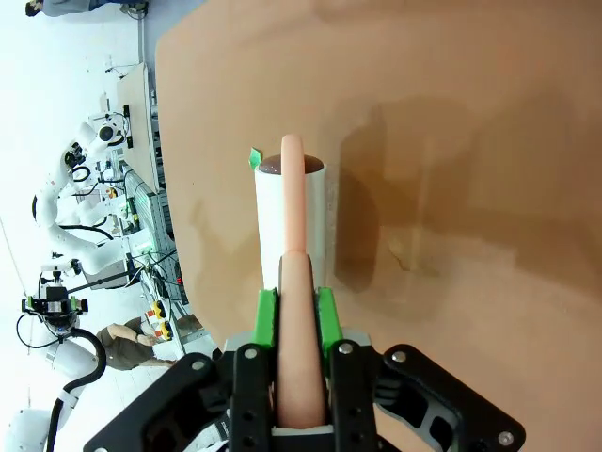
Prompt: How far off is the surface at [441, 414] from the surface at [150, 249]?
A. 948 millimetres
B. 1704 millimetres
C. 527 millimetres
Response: B

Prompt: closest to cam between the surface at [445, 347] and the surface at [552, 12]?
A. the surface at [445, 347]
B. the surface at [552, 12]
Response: B

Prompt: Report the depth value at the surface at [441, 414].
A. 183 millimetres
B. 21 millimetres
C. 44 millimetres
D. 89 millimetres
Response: D

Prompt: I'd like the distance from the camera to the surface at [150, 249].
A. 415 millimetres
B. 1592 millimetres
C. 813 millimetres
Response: B

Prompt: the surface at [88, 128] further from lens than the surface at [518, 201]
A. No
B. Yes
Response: B

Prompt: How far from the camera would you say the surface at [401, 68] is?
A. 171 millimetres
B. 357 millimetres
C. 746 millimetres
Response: A

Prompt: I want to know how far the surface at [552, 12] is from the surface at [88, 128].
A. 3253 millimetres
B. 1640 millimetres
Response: B

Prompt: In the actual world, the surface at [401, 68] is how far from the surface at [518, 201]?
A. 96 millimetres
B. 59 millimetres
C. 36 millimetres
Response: A

